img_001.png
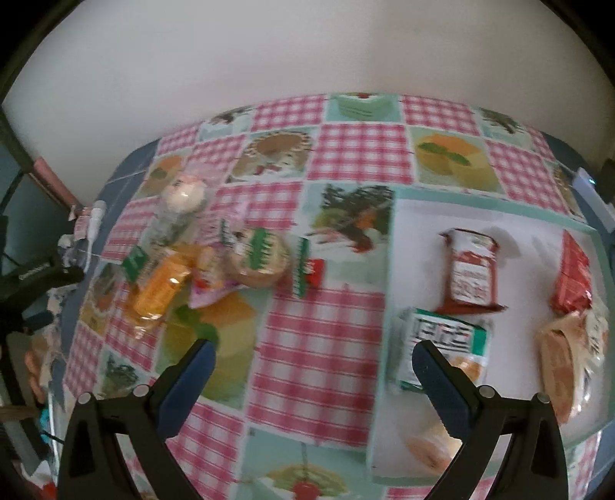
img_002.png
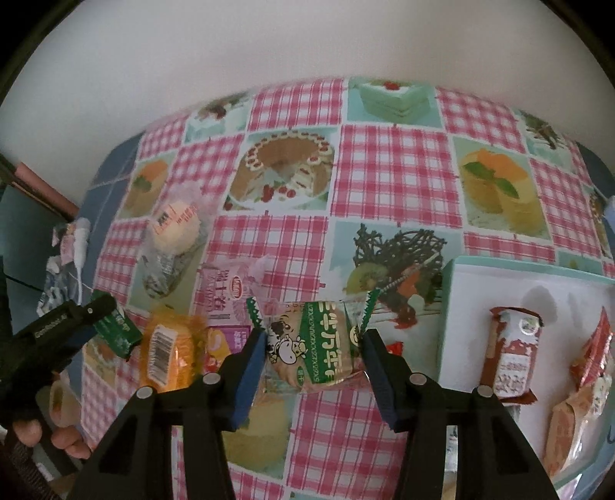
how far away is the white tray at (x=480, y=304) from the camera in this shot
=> Approximately 15.4 centimeters.
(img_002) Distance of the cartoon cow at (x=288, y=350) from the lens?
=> That's 11.0 centimeters.
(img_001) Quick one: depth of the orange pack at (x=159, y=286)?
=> It's 18.5 centimeters away.
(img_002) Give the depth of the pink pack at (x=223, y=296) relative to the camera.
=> Its depth is about 16.7 centimeters.
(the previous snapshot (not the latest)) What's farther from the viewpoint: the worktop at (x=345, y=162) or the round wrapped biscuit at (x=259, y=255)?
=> The worktop is farther.
